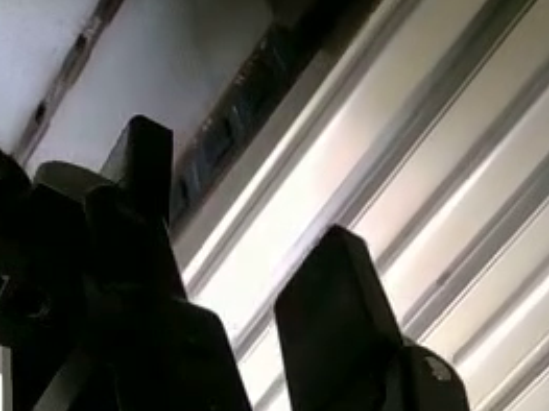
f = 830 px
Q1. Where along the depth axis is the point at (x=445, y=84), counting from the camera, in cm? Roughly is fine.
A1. approx. 20 centimetres

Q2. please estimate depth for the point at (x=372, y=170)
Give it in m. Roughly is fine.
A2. approx. 0.21 metres

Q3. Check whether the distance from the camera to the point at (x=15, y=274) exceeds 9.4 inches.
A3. no

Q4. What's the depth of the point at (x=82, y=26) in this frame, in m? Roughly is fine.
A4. approx. 0.18 metres

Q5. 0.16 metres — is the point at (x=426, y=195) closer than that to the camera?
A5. no

